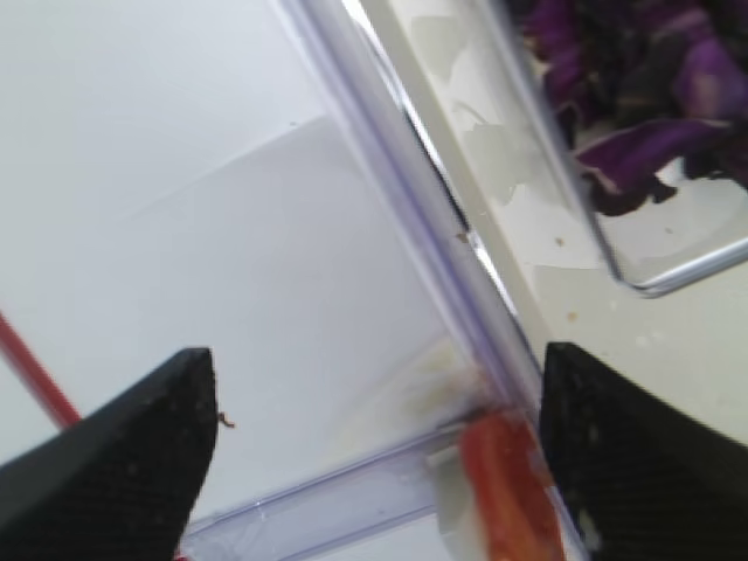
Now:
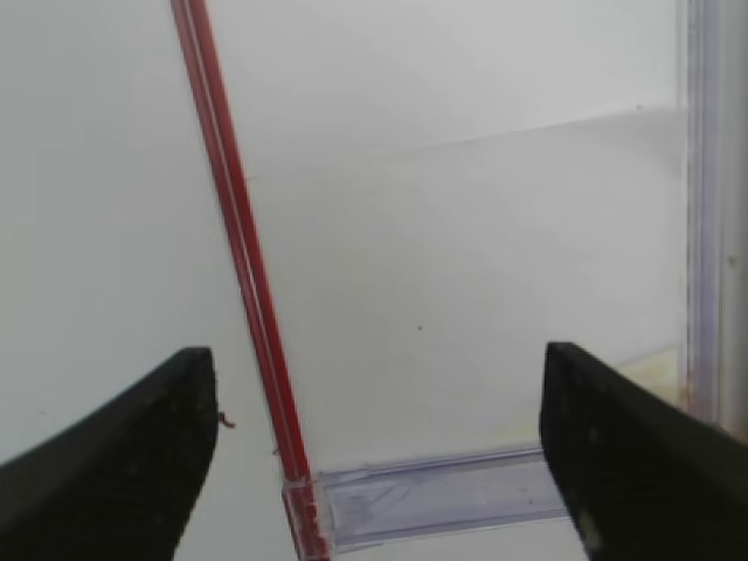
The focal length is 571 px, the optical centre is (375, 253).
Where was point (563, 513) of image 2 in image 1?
[414, 515]
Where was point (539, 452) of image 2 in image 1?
[363, 464]
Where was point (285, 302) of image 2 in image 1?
[72, 390]
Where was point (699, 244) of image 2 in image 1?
[415, 232]
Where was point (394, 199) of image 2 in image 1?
[118, 274]
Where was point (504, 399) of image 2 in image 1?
[306, 423]
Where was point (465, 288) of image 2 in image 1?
[221, 333]
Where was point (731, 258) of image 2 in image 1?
[458, 234]
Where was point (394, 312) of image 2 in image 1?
hidden
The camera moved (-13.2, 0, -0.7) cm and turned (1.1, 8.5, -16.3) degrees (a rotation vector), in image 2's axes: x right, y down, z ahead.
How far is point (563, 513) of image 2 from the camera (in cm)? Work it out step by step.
Same point in image 1: (414, 515)
Lens distortion: small
Without the rotation = (414, 515) rotated by (-1.1, -8.5, 16.3) degrees = (252, 519)
Parallax in x = 252 - 563 = -311 px
Pixels from centre = 252 - 375 = -123 px
Depth = (focal length * move right - pixels from centre * move ahead) / parallax = (571 * (-13.2) - (-123) * (-0.7)) / (-311) = (-7537.2 - 86.1) / (-311) = -7623.3 / (-311) = 24.5 cm
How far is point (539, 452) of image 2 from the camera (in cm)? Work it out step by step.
Same point in image 1: (363, 464)
Lens distortion: small
Without the rotation = (363, 464) rotated by (-1.1, -8.5, 16.3) degrees = (216, 457)
Parallax in x = 216 - 539 = -323 px
Pixels from centre = 216 - 375 = -159 px
Depth = (focal length * move right - pixels from centre * move ahead) / parallax = (571 * (-13.2) - (-159) * (-0.7)) / (-323) = (-7537.2 - 111.3) / (-323) = -7648.5 / (-323) = 23.7 cm
